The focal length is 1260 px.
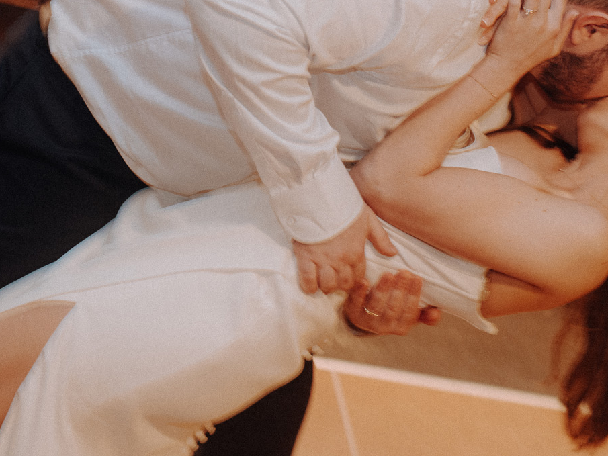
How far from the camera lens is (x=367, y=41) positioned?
4.84 feet

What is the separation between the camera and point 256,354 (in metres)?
1.52

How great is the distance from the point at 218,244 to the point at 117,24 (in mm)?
324

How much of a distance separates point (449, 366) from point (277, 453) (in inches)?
65.1

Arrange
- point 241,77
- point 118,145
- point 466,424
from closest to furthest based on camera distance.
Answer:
point 241,77 < point 118,145 < point 466,424

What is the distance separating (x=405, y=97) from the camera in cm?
163

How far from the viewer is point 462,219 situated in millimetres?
1631

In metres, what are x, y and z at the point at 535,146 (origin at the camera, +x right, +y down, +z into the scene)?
(0.35, -0.12, 1.87)

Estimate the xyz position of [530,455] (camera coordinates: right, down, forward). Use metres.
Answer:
(0.54, 0.54, 2.97)

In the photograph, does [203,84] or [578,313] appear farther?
[578,313]

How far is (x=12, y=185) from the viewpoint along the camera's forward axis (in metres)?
1.72

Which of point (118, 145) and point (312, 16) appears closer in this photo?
point (312, 16)

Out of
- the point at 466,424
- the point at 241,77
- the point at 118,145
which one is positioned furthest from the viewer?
the point at 466,424

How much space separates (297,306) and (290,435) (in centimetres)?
38

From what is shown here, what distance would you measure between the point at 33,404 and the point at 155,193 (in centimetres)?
39

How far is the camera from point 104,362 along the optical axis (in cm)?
149

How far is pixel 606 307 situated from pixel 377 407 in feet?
3.86

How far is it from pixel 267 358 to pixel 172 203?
32cm

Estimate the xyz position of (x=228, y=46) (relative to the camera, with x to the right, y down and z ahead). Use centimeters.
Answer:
(-8, -20, 139)

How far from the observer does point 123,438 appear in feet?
4.96

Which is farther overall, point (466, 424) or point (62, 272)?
point (466, 424)

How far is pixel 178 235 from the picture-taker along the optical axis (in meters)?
1.61

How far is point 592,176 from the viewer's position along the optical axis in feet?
5.79
